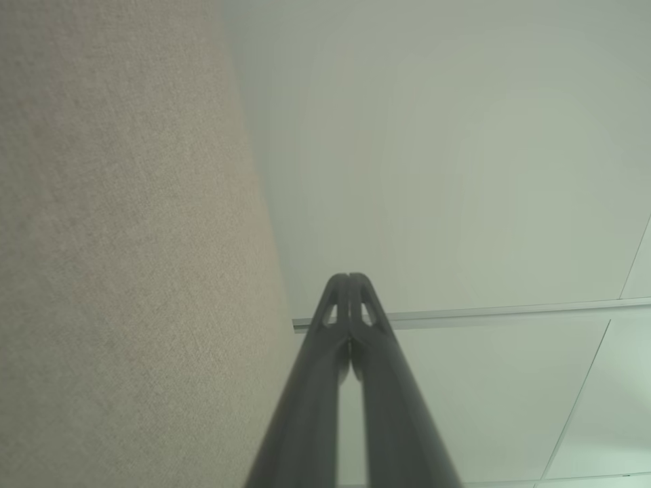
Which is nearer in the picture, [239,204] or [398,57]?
[239,204]

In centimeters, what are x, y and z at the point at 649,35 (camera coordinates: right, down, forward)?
(54.9, -35.8, 51.0)

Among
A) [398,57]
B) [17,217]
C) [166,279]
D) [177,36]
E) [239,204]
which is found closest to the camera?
[17,217]

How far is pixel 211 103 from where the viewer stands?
1.085ft

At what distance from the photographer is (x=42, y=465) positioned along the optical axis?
148 mm

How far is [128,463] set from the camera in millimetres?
193

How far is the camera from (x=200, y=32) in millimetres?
326

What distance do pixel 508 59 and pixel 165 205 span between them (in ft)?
1.99

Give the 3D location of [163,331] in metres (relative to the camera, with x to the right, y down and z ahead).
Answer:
(-0.107, 0.059, 0.229)

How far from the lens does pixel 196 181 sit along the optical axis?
284 millimetres

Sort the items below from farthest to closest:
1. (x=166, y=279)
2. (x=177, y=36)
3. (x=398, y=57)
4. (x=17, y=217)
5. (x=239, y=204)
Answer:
(x=398, y=57) → (x=239, y=204) → (x=177, y=36) → (x=166, y=279) → (x=17, y=217)

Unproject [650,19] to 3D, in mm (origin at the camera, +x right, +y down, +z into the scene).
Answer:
(543, -379, 500)

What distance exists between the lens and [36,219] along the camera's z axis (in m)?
0.15

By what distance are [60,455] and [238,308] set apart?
194mm

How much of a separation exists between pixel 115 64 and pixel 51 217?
10.4cm

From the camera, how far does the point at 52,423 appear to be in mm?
154

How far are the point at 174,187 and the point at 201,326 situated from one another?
0.357 feet

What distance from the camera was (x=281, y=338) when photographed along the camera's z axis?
48.3cm

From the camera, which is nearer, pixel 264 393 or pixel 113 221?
pixel 113 221

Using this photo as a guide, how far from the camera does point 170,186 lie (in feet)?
0.82

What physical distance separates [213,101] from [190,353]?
0.24 meters

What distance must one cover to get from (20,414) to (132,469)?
0.273 ft

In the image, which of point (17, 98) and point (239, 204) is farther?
point (239, 204)
